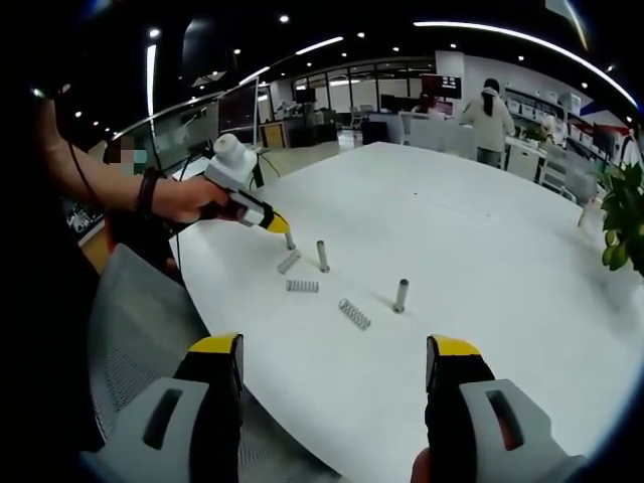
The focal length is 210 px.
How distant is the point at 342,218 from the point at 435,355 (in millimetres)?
428

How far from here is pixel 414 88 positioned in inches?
164.39

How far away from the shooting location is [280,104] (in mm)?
4942

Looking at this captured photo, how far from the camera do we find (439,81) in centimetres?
219.7

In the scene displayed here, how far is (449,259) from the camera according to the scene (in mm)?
345

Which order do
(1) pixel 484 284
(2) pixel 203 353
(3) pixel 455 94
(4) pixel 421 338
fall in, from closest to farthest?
(2) pixel 203 353 < (4) pixel 421 338 < (1) pixel 484 284 < (3) pixel 455 94

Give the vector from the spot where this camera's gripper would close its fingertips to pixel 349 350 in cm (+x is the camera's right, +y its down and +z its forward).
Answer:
(2.0, 6.9, 11.7)

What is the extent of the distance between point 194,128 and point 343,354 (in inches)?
257.75

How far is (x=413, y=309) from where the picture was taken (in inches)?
10.94

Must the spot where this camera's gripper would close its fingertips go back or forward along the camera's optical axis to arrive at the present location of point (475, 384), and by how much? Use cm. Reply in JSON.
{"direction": "back", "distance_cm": 7.9}

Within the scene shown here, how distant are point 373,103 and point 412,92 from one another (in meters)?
1.136

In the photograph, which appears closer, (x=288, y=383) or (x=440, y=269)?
(x=288, y=383)

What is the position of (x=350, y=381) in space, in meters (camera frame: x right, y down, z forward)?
(0.023, 0.157, 0.209)

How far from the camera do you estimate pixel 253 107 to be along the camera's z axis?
1.694 feet

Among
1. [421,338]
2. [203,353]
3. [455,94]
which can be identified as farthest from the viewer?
[455,94]

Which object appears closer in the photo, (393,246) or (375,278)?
(375,278)

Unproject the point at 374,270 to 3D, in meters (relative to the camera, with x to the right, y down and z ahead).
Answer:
(0.074, 0.041, 0.349)

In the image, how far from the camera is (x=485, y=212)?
0.455 metres

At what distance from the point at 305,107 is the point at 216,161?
5.534m

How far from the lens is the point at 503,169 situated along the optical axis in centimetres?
189.3

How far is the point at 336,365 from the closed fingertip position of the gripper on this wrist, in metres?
0.132

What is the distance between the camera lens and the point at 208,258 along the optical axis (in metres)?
0.425

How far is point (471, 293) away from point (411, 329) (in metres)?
0.124

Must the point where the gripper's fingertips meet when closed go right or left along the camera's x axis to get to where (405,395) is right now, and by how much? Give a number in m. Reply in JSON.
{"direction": "right", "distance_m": 0.080}

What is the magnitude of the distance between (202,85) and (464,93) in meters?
6.246

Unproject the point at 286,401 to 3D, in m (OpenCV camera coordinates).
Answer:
(-0.051, 0.179, 0.193)
